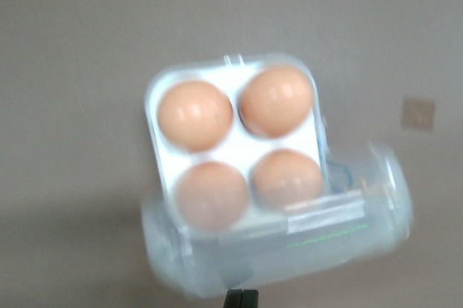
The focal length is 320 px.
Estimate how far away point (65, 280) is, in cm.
21.1
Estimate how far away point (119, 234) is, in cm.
21.5
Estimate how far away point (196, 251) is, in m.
0.186
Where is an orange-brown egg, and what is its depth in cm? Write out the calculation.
Location: (211, 191)
Edge pixels: (178, 209), (246, 183)
Span in pixels = √((246 - 178)² + (209 - 183)²) = 73 px
Real span ≈ 4.1 cm
Depth = focal length · real span / span in pixels = 320 · 4.1 / 73 = 18.0 cm
